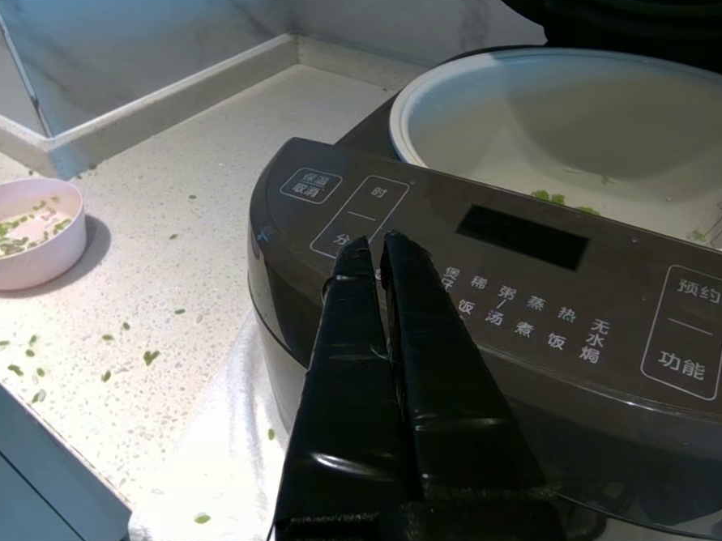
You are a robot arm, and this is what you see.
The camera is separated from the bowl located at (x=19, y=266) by 38 cm.
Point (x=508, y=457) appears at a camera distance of 7 cm.
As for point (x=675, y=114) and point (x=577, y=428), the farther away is point (x=675, y=114).
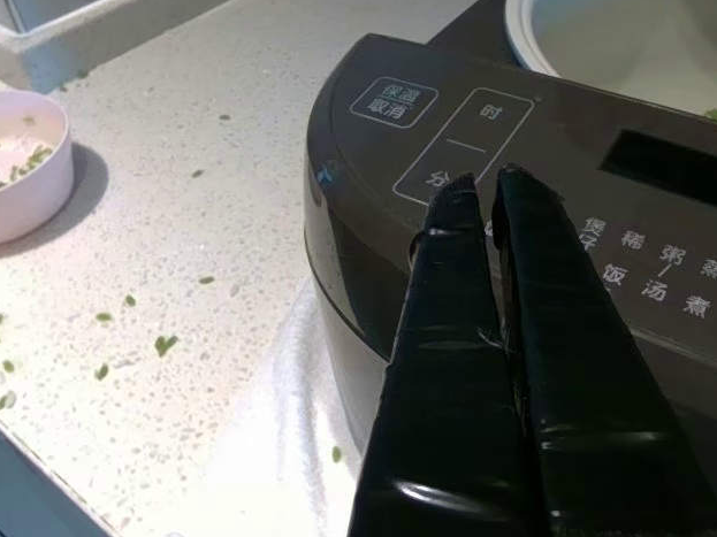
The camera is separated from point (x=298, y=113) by 49 cm.
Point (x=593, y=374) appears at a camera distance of 8 cm.
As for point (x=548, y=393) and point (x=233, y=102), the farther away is point (x=233, y=102).
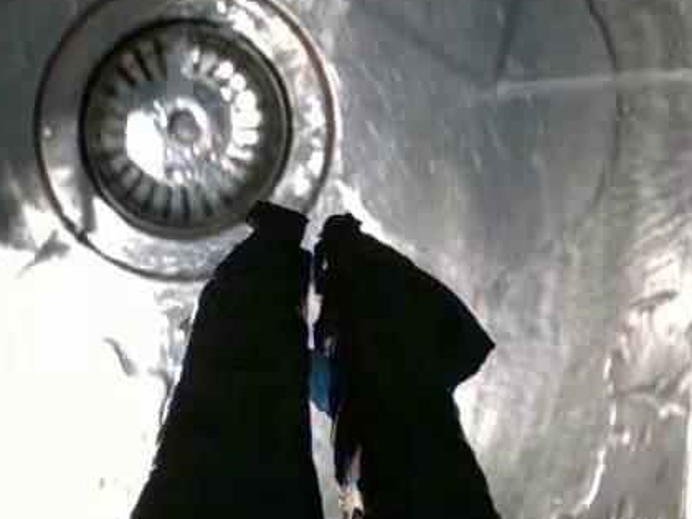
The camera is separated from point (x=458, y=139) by 46 cm.
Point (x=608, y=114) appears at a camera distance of 48 cm.
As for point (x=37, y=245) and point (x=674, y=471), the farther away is point (x=674, y=471).
